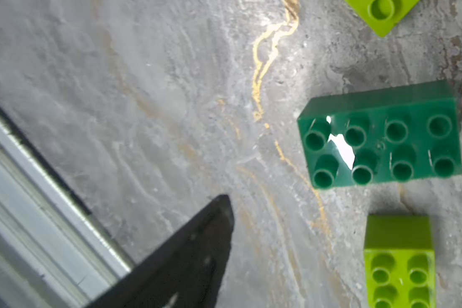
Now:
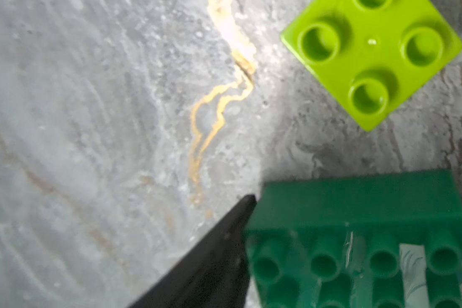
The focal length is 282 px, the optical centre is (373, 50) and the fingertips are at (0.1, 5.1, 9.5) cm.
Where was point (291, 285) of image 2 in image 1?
[331, 159]
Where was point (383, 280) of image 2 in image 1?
[397, 145]
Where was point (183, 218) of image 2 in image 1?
[248, 131]
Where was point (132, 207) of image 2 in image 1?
[211, 123]
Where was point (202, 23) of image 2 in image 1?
out of view
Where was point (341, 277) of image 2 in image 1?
[367, 150]
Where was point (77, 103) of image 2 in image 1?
[173, 44]
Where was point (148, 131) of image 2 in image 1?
[223, 63]
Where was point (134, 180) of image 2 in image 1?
[212, 102]
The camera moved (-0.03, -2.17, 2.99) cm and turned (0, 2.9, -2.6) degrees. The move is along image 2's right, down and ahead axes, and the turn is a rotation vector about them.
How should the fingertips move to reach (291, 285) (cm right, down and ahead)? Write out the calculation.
Same point in image 1: (331, 159)
Lens distortion: small
Without the rotation = (331, 159) rotated by (0, -2.9, 2.6) degrees = (311, 158)
Shift in y = 158 - 285 = -127 px
Pixels from centre = 158 - 50 = 108 px
Depth = (focal length × move down - pixels from centre × move ahead) / shift = (282 × (-2.17) - 108 × 2.99) / (-127) = (-611.94 - 322.92) / (-127) = -934.86 / (-127) = 7.4 cm
Right of the camera ≈ -2.1 cm
Down from the camera ≈ 5.7 cm
Offset = (right, down, depth) - fingertips = (-2.1, 5.7, 7.4) - (0.1, 5.1, 9.5) = (-2.2, 0.6, -2.1) cm
Would the fingertips close on that exact spot? maybe
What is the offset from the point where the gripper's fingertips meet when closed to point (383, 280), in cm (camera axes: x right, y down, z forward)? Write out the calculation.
Same point in image 1: (397, 145)
Lens distortion: small
Without the rotation = (397, 145) rotated by (0, -2.9, 2.6) degrees = (378, 145)
Shift in y = 145 - 280 = -135 px
Pixels from centre = 145 - 50 = 95 px
Depth = (focal length × move down - pixels from centre × move ahead) / shift = (282 × (-2.17) - 95 × 2.99) / (-135) = (-611.94 - 284.05) / (-135) = -895.99 / (-135) = 6.6 cm
Right of the camera ≈ 0.2 cm
Down from the camera ≈ 5.0 cm
Offset = (right, down, depth) - fingertips = (0.2, 5.0, 6.6) - (0.1, 5.1, 9.5) = (0.1, -0.1, -2.9) cm
Would the fingertips close on that exact spot? maybe
